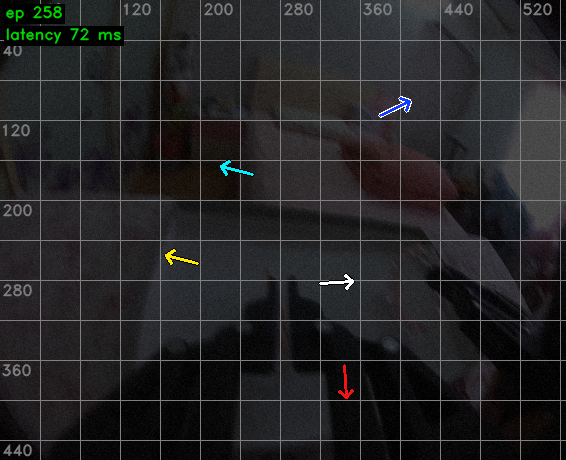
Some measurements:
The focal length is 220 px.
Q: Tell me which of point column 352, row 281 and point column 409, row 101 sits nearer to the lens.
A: point column 352, row 281
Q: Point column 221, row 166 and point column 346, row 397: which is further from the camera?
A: point column 221, row 166
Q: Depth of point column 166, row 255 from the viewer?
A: about 7.1 inches
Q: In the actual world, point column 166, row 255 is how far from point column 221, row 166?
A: about 69.2 inches
